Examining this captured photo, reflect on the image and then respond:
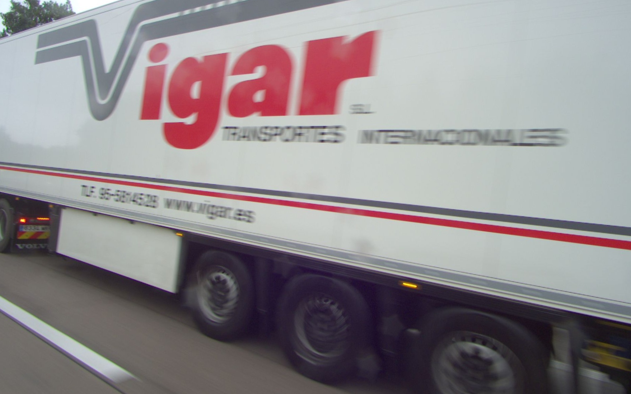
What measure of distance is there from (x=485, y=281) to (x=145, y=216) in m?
3.84

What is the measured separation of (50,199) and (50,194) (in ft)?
0.97

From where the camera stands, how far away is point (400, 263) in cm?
270

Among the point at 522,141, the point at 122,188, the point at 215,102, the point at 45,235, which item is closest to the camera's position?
the point at 522,141

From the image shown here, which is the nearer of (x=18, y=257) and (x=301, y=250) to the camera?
(x=301, y=250)

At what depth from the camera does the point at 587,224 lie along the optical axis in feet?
7.08

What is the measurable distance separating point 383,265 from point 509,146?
1.21m

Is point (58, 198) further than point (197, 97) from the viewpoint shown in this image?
Yes

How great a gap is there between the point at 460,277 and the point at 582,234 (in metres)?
0.77

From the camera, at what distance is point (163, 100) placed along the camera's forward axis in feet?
14.4

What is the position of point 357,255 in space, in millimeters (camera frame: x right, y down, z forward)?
(346, 468, 2881)

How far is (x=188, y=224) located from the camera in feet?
13.0

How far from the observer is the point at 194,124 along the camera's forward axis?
4094 millimetres

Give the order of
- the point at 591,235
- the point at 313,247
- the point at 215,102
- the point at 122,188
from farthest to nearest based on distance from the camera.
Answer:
1. the point at 122,188
2. the point at 215,102
3. the point at 313,247
4. the point at 591,235

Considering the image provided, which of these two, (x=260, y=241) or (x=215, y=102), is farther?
(x=215, y=102)

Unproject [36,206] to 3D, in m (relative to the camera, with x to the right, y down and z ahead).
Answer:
(-4.71, 0.16, 6.05)

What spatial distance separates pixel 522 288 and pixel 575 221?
0.52 meters

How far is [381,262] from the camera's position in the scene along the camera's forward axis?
2.76 m

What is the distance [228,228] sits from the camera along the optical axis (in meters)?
3.67

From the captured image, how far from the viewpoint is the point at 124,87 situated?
4790mm

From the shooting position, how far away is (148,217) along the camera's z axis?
434 cm

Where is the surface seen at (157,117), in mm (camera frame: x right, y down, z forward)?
(-1937, -933, 4432)

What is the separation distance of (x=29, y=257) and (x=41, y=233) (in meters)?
1.23
